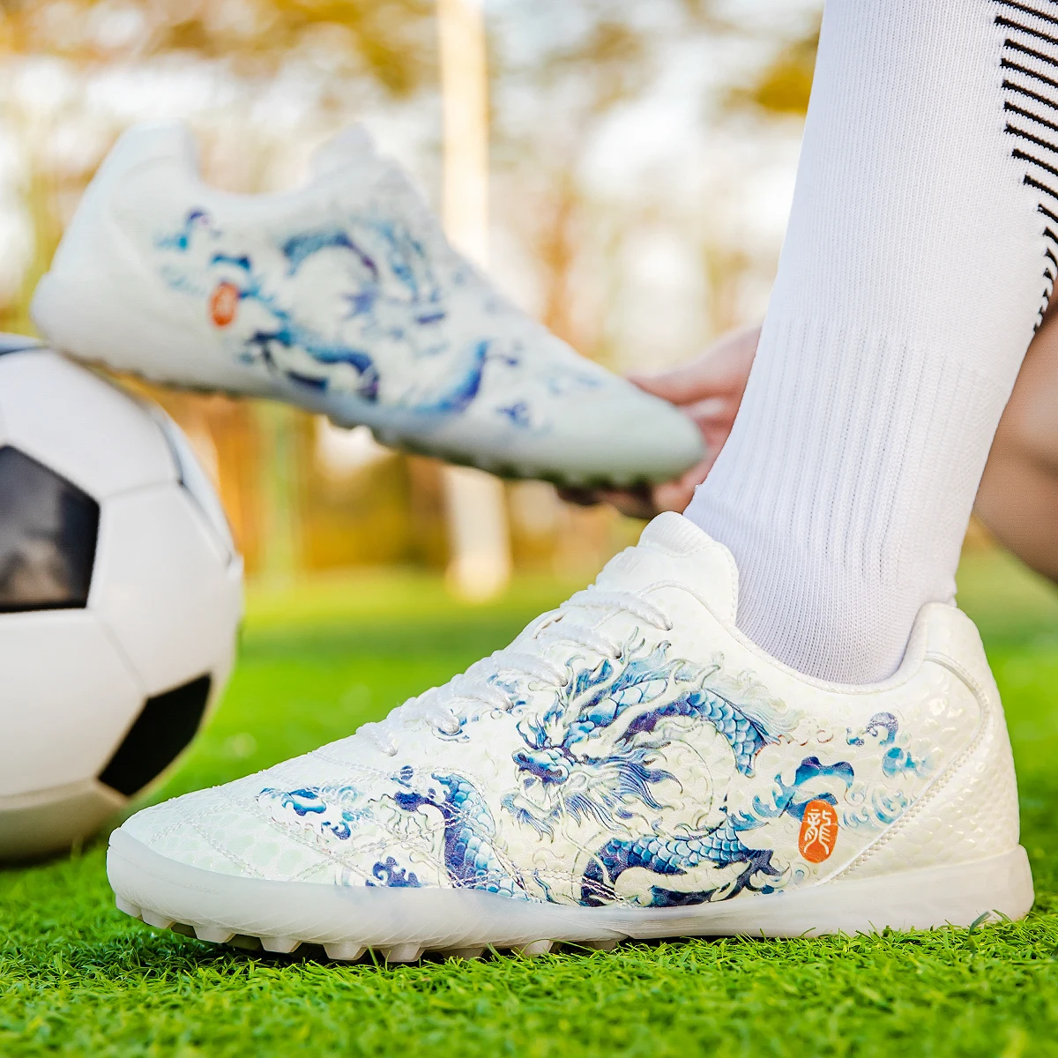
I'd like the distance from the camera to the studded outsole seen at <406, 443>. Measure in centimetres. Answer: 74.0 centimetres
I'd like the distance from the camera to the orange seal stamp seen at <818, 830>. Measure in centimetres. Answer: 50.8 centimetres
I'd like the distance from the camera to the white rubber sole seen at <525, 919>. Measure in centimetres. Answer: 49.3 centimetres
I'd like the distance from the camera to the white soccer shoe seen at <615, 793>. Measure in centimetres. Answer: 50.2 centimetres
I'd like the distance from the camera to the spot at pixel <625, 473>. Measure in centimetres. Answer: 72.6 centimetres
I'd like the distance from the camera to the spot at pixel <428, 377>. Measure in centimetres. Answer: 72.6 centimetres
